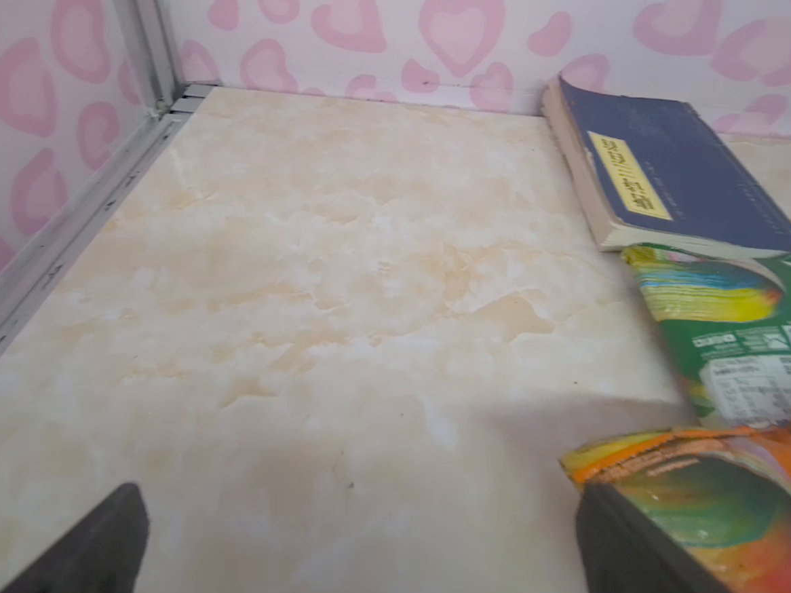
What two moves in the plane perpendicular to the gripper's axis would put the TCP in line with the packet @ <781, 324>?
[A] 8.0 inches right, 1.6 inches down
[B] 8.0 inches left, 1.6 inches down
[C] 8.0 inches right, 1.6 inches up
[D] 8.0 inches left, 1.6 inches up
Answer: A
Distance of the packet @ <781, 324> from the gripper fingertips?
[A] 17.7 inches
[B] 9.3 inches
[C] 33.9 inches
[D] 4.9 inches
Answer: B
